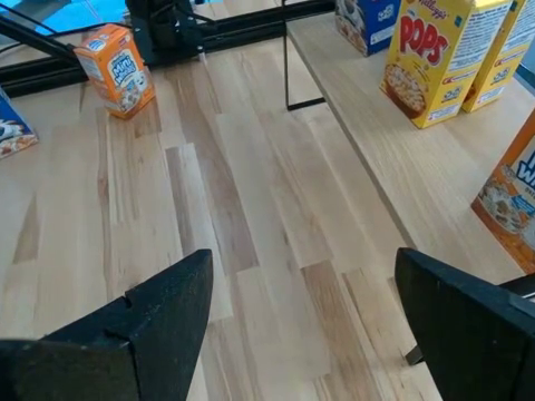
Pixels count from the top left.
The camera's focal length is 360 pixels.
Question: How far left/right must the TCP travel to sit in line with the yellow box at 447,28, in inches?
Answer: right 4.8 in

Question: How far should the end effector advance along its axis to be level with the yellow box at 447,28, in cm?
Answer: 20.8 cm

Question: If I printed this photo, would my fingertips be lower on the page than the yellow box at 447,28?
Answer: yes

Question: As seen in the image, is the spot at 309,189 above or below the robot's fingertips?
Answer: above

